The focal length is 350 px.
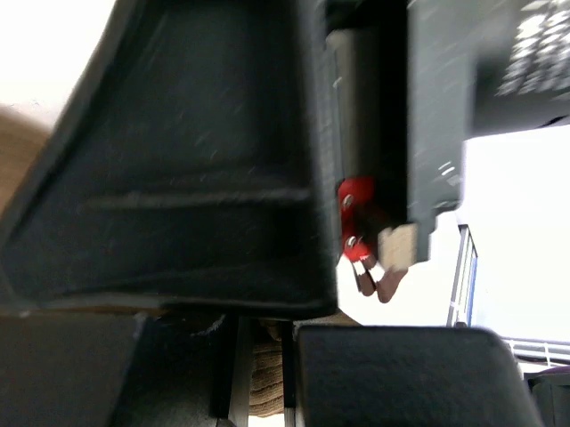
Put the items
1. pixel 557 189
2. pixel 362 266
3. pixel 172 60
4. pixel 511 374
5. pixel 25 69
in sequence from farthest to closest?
pixel 557 189, pixel 362 266, pixel 25 69, pixel 172 60, pixel 511 374

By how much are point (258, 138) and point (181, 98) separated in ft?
0.048

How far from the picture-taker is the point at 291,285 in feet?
0.217

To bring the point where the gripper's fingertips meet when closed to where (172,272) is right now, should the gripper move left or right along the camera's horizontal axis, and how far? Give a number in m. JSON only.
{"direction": "left", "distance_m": 0.017}

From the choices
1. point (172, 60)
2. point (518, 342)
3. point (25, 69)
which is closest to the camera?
point (172, 60)

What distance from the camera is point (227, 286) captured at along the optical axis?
0.070 m

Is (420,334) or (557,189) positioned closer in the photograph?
(420,334)

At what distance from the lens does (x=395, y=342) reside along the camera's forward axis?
0.032 meters

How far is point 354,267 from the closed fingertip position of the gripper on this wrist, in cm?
12.6

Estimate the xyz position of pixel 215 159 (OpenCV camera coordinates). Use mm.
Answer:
(-12, -10, 63)

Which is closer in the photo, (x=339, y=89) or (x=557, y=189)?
(x=339, y=89)

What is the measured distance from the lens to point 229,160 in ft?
0.206

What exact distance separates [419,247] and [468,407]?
41 mm

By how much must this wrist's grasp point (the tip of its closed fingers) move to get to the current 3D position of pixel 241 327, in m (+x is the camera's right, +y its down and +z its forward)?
(-0.006, 0.014, -0.051)

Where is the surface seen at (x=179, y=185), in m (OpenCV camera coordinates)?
(-0.019, -0.006, 0.065)

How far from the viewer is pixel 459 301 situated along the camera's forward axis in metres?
0.487

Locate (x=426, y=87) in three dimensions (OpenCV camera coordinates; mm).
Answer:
(22, -20, 55)

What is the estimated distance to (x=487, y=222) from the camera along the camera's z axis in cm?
56.8

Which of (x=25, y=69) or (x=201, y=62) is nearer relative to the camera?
(x=201, y=62)

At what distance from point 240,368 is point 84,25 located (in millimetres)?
132

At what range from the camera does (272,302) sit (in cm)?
6.8

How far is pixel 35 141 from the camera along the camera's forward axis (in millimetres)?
110

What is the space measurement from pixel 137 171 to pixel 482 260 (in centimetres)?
68.0

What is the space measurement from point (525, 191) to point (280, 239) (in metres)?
0.572

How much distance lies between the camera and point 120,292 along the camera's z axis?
7.3 cm

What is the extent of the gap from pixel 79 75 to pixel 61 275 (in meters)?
0.085

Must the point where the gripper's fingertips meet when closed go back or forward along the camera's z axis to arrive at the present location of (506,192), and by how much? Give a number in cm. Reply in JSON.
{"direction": "forward", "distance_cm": 37.4}
